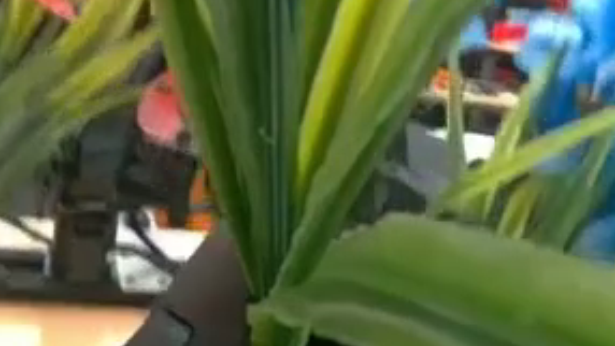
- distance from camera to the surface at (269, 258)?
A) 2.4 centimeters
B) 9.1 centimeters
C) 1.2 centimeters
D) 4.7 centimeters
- B
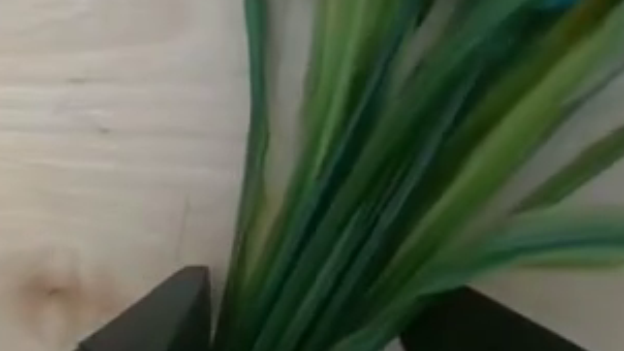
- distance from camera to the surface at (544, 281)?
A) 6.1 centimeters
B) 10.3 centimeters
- B
